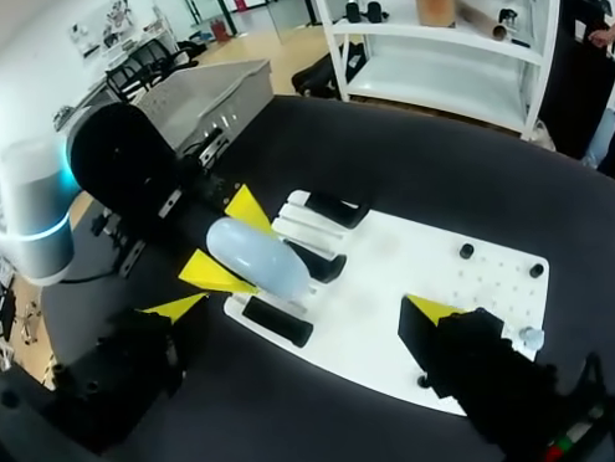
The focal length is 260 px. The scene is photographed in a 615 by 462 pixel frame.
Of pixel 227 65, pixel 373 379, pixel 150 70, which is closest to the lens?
pixel 373 379

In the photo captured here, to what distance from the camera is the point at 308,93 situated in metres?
1.561

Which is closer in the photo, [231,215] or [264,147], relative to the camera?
[231,215]

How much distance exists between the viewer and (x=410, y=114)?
0.329 metres

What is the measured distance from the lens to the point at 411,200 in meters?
0.261

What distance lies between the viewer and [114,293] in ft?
0.984

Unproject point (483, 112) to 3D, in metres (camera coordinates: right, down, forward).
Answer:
(0.940, -0.609, 1.058)

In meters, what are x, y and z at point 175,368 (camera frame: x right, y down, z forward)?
(-0.043, 0.047, 0.071)

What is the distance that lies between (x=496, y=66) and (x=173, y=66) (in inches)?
124.29

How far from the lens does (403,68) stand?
55.26 inches

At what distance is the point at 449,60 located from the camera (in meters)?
1.332

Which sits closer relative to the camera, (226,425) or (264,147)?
(226,425)

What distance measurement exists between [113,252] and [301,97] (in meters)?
0.416

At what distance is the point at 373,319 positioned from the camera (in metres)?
0.210

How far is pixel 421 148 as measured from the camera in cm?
29.3

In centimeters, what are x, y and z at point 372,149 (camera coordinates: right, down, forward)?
(8.1, -10.1, 31.1)

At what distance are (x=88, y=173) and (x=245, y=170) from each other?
23.8 cm

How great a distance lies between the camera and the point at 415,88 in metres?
1.276

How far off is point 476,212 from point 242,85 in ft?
1.221

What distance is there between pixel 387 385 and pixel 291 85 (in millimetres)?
2101

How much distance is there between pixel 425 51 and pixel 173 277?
1.907 meters

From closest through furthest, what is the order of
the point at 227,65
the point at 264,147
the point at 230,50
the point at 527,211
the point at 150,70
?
1. the point at 527,211
2. the point at 264,147
3. the point at 227,65
4. the point at 150,70
5. the point at 230,50

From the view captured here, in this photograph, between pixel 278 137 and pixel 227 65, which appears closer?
pixel 278 137
